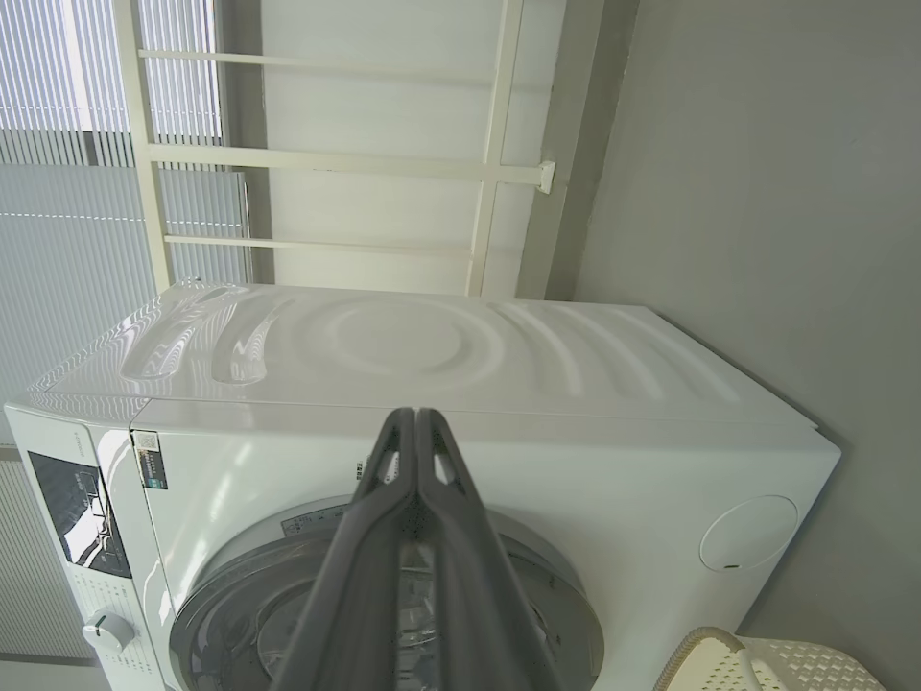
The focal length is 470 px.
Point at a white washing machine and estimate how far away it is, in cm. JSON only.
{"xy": [195, 433], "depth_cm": 40.2}
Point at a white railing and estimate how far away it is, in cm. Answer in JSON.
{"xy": [484, 171], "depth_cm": 108.2}
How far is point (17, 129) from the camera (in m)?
1.092
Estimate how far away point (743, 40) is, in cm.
56.6
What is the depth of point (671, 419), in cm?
44.0
